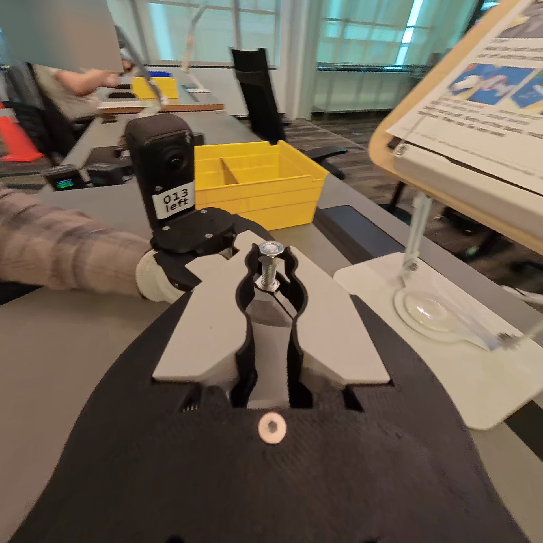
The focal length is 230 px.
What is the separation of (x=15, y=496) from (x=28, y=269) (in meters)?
0.222

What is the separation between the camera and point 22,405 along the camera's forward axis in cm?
21.0

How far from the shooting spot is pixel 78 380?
0.227 m

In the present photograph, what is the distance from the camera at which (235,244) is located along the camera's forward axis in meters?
0.193

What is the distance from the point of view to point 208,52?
3.896 m

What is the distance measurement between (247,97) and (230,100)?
400.0 cm

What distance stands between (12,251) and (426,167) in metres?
0.451

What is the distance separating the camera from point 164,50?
3.698m

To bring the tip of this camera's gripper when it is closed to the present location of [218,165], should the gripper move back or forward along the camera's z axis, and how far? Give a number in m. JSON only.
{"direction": "forward", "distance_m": 0.352}

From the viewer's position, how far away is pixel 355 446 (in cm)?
4.7

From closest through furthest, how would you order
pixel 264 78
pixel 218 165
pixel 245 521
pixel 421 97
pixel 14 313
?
pixel 245 521 < pixel 421 97 < pixel 14 313 < pixel 218 165 < pixel 264 78

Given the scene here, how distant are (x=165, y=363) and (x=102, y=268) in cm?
25.8

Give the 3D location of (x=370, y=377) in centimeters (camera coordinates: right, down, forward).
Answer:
(2.8, 3.0, 6.4)

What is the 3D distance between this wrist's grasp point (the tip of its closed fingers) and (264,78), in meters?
1.106

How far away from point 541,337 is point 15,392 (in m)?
0.580

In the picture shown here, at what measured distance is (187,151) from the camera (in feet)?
0.567

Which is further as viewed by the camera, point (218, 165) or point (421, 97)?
point (218, 165)

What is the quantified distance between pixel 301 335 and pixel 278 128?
1.206 meters

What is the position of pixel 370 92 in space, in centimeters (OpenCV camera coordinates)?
(216.2, -390.6, 498.3)

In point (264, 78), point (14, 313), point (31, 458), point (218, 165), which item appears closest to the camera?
point (31, 458)

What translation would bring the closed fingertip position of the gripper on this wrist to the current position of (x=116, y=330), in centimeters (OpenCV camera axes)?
(-18.4, 8.4, 11.7)

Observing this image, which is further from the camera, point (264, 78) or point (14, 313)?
point (264, 78)

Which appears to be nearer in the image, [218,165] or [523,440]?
[523,440]

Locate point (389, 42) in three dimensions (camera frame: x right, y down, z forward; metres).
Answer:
(2.394, -4.657, 4.640)

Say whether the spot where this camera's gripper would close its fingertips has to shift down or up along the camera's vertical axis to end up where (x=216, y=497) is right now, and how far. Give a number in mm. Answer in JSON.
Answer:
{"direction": "down", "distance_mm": 55}

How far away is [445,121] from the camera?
0.225m

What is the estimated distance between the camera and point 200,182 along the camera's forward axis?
20.17 inches
